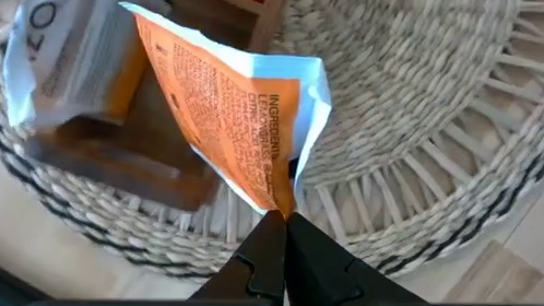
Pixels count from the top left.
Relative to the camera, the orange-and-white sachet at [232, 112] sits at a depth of 9.5 cm.
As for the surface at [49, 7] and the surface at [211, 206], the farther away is the surface at [211, 206].
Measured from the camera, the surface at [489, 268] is 21.9 cm away.
